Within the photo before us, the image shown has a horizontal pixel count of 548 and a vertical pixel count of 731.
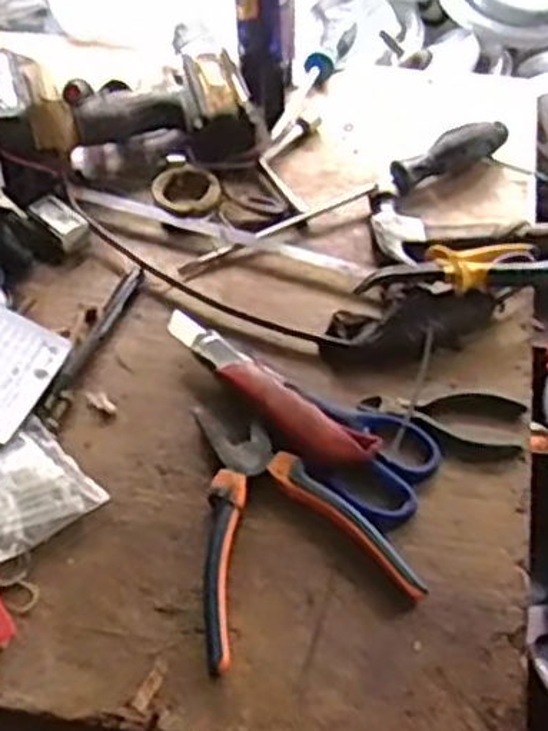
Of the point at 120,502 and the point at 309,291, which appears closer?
the point at 120,502

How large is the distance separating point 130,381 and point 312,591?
0.680 feet

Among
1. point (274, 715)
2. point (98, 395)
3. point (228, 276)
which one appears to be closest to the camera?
point (274, 715)

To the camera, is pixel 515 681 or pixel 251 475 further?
pixel 251 475

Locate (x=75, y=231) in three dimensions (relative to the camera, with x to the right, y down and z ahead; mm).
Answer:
(-157, -106, 748)

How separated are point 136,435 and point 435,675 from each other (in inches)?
9.97

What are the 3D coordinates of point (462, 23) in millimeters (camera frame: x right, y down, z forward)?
(205, -371, 1014)

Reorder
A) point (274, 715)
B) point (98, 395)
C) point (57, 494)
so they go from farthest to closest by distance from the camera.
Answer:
1. point (98, 395)
2. point (57, 494)
3. point (274, 715)

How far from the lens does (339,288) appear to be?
2.352ft

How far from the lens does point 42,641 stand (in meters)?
0.552

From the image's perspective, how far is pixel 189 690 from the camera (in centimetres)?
53.2

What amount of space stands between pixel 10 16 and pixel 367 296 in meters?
0.593

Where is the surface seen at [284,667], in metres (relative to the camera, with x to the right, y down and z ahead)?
(0.006, 0.173, 0.535)

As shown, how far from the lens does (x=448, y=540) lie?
587 millimetres

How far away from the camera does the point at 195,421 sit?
25.32 inches

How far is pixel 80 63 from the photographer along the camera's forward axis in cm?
94.1

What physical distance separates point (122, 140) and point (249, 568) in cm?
44.4

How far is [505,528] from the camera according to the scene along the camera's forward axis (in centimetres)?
59.0

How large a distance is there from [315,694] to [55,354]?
305mm

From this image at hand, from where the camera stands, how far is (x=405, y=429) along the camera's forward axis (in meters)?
0.630

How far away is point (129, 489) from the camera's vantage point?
618 mm

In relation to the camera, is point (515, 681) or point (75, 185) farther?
point (75, 185)
